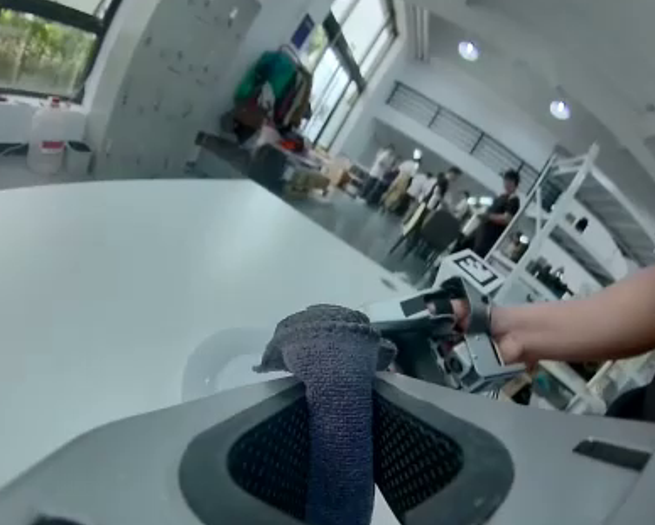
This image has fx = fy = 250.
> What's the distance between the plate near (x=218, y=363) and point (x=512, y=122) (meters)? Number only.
6.9
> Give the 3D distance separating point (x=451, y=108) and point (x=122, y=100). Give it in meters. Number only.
6.0
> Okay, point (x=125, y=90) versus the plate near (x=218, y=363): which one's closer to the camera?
plate near (x=218, y=363)
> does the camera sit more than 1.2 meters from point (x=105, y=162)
Yep.
